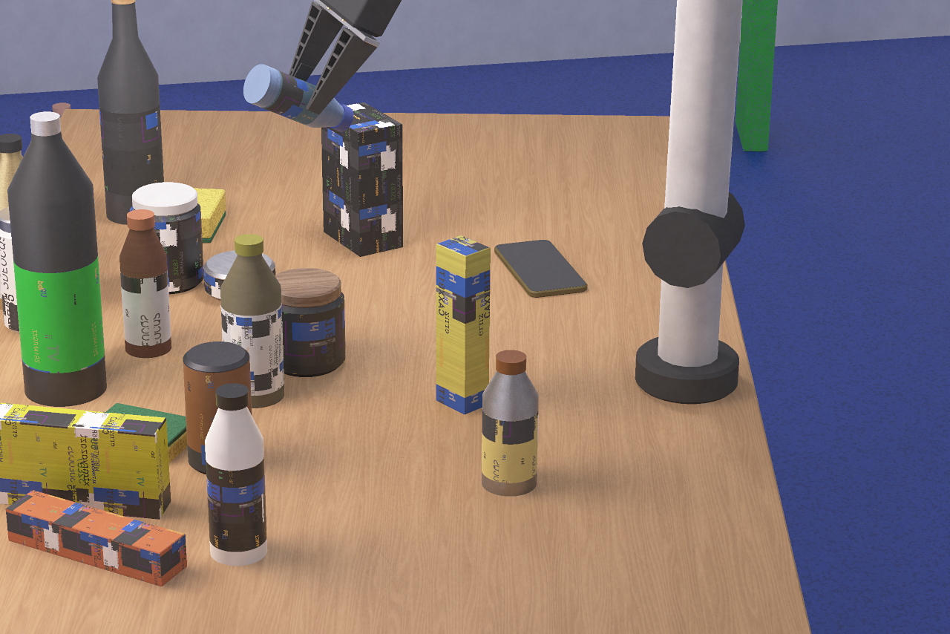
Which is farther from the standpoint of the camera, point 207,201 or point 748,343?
point 748,343

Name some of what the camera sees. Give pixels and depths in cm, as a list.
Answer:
- box (97, 537): 203.4 cm
- bottle (255, 318): 230.6 cm

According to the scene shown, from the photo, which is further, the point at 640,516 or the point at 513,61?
the point at 513,61

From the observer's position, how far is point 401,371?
2433mm

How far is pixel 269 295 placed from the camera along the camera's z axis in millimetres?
2305

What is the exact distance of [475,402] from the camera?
7.689 ft

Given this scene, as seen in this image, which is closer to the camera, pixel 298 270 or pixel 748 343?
pixel 298 270

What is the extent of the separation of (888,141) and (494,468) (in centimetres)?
365.1

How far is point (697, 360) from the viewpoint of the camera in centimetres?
236.7

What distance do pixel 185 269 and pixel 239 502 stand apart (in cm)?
63.7

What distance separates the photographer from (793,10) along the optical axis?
6.31 metres

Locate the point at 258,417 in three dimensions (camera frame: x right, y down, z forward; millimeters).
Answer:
(-229, 106, 2330)

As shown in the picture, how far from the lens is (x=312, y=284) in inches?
94.61

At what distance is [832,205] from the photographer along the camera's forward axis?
521.5 centimetres

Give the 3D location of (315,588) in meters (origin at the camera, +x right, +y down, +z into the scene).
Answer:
(-0.146, 0.249, 2.020)

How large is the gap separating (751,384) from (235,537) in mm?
654

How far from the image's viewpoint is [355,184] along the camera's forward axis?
2.69m

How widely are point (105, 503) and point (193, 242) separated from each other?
1.777ft
